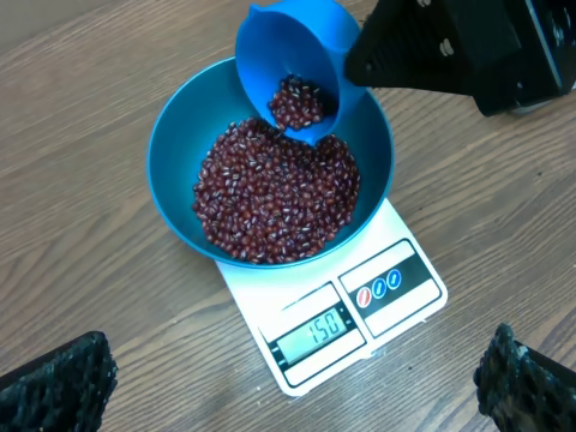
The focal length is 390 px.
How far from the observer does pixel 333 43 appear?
0.213m

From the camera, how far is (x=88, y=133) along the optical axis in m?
0.401

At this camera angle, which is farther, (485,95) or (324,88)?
(324,88)

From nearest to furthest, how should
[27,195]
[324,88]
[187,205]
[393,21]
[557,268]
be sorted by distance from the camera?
[393,21], [324,88], [187,205], [557,268], [27,195]

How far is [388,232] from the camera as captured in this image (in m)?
0.323

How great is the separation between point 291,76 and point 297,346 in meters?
0.198

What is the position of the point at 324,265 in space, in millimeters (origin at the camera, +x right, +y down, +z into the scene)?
(30, 40, 315)

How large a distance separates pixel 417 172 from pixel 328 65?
0.521 ft

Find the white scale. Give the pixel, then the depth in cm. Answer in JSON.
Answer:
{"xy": [399, 294], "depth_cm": 30.8}

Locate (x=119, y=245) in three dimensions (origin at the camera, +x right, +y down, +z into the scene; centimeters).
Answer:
(-15.1, 2.6, 35.5)

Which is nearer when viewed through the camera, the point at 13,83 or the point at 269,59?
the point at 269,59

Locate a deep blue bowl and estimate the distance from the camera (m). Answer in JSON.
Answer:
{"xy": [172, 132], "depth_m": 0.289}

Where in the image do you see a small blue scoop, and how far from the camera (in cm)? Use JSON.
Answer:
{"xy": [286, 43], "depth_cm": 25.4}

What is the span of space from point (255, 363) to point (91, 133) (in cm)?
27.8

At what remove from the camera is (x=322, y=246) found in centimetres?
29.0

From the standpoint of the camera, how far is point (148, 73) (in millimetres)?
426

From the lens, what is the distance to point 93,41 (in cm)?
44.7

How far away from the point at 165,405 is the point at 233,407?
0.053 m

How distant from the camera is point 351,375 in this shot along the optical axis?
304 millimetres

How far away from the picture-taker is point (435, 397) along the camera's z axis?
295mm
